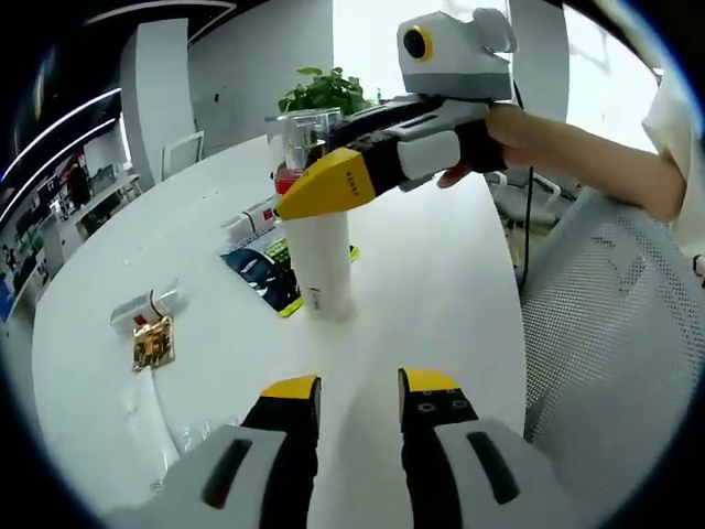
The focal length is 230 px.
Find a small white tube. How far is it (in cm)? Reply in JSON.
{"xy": [320, 239], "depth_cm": 14.7}
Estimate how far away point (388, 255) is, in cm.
27.3
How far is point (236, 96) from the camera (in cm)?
206.3
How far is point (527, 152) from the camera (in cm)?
12.3
